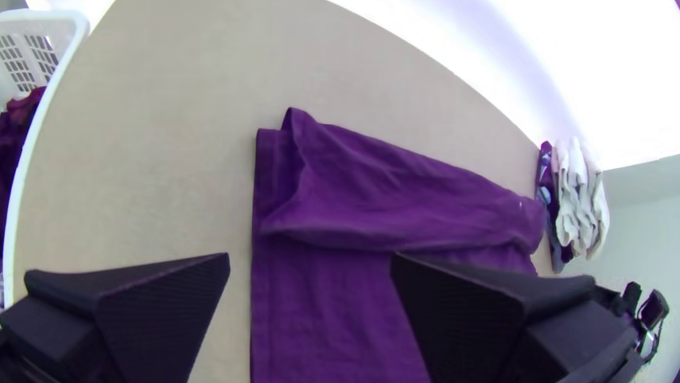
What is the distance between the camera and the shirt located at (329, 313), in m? 0.269 m.
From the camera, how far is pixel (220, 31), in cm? 25.5 cm.
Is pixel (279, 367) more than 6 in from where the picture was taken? Yes.
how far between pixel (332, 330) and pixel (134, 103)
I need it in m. 0.314 m.
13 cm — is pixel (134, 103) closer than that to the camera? No.
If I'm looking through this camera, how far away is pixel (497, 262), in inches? 16.8 in.
